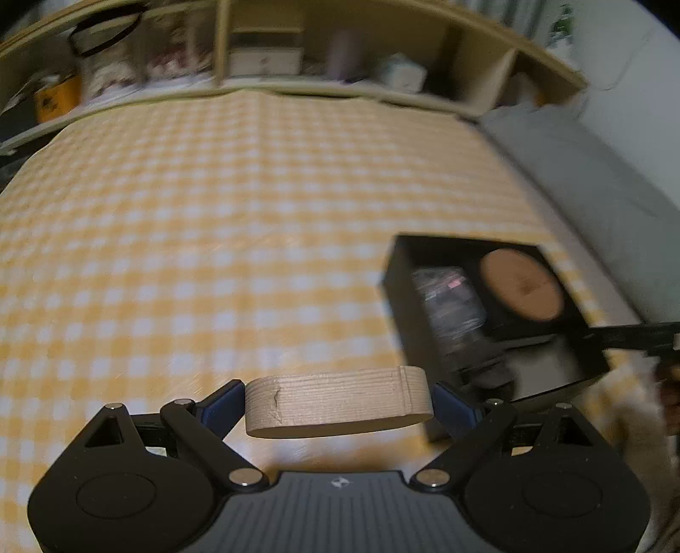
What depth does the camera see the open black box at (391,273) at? about 11.5 inches
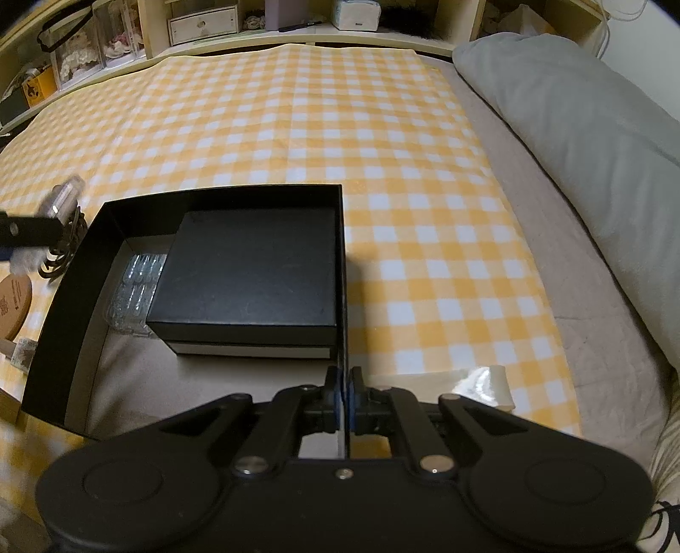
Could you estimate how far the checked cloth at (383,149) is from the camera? about 12.8 inches
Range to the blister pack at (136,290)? about 8.1 inches
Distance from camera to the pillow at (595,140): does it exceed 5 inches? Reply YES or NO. YES
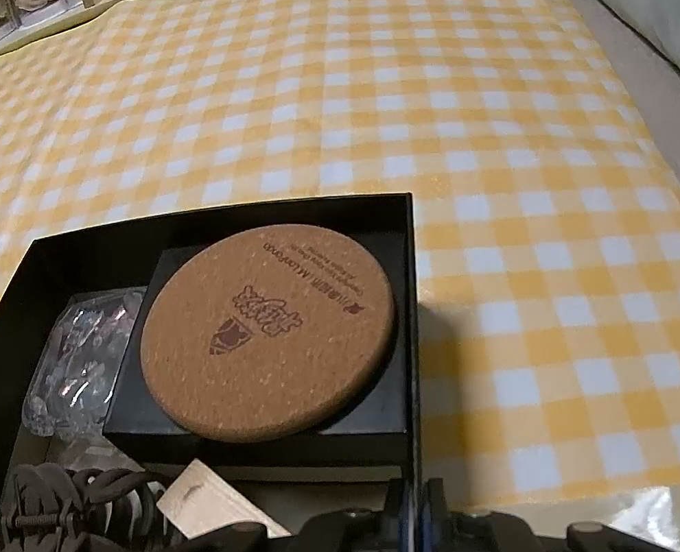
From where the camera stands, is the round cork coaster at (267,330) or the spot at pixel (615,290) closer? the round cork coaster at (267,330)
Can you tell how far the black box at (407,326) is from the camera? about 6.8 inches
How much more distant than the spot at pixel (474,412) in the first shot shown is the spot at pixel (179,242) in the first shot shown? about 8.0 inches
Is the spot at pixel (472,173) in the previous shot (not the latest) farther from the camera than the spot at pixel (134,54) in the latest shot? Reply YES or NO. NO
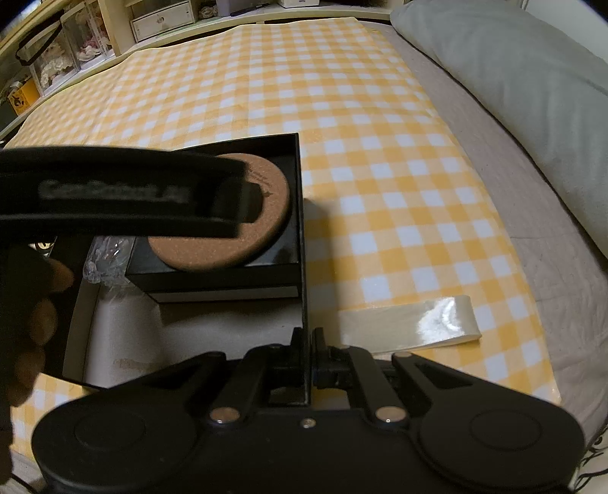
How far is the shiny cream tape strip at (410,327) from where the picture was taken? about 6.9 inches
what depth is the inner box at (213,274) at about 6.0 inches
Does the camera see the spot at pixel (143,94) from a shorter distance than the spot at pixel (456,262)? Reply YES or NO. NO
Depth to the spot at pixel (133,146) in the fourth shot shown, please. about 11.5 inches
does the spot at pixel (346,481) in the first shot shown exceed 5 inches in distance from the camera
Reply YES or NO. NO
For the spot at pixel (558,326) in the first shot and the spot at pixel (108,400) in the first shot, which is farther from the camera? the spot at pixel (558,326) in the first shot
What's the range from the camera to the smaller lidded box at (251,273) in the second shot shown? about 7.0 inches
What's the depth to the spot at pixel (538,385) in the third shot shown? about 8.1 inches
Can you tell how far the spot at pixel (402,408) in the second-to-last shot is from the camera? about 6.2 inches
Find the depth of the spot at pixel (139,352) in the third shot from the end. about 7.6 inches
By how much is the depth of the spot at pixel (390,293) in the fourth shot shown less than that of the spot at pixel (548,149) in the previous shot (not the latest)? 4.6 inches
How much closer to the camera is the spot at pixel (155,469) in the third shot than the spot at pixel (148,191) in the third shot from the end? 3.8 inches
